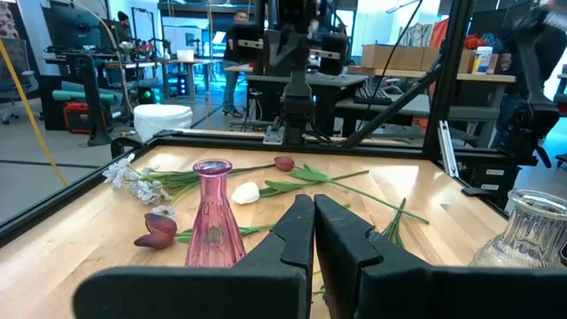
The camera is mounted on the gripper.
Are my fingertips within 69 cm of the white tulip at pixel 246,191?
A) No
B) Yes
B
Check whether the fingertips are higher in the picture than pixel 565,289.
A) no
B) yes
B
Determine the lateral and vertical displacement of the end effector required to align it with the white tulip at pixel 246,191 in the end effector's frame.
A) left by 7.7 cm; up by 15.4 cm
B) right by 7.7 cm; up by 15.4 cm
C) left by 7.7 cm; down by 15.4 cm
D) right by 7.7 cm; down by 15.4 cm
C
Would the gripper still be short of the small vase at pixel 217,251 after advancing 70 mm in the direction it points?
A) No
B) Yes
B
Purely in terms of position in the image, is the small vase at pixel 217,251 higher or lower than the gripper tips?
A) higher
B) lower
B
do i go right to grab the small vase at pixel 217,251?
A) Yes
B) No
B
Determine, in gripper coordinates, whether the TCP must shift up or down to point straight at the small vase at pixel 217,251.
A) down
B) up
A
